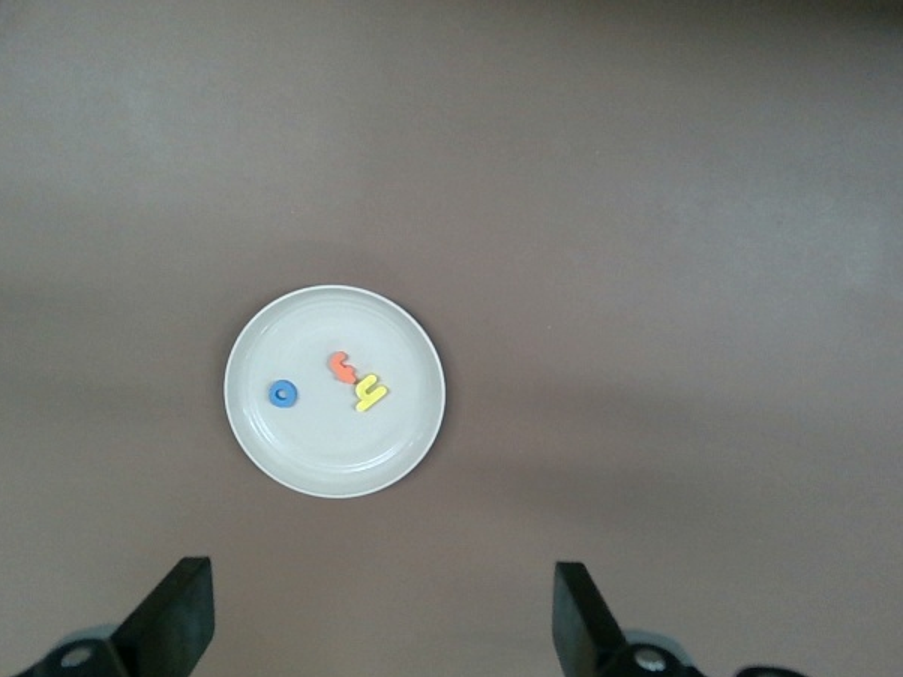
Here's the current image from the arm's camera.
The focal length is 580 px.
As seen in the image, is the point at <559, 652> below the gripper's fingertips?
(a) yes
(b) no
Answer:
a
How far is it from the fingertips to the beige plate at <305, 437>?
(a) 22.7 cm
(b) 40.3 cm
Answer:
b
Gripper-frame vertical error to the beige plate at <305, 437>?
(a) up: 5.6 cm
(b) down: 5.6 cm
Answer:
b
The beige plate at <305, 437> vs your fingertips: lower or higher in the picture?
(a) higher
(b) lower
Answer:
a
